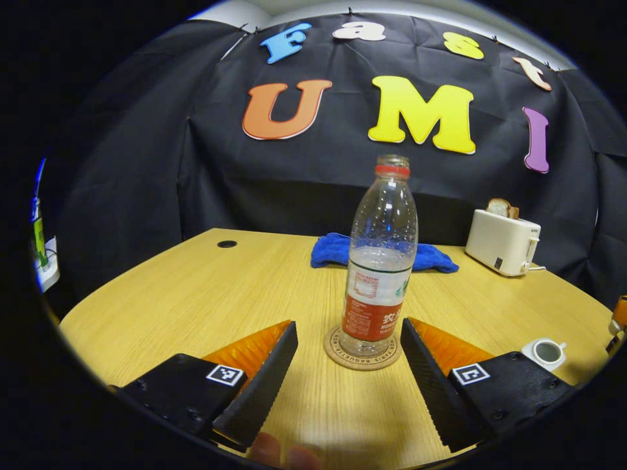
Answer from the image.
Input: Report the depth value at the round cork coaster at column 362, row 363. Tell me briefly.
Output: Estimated at 16.9 cm.
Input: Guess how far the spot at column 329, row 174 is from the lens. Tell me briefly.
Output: Estimated at 56.1 cm.
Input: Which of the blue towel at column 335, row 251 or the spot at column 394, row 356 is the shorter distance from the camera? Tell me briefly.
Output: The spot at column 394, row 356, by the look of it.
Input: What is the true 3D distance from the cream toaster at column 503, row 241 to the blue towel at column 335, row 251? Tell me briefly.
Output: About 40.4 cm, straight-line.
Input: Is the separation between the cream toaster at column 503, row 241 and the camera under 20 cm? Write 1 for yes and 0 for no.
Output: 0
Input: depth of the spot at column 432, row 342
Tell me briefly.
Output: The depth is 9.5 cm.
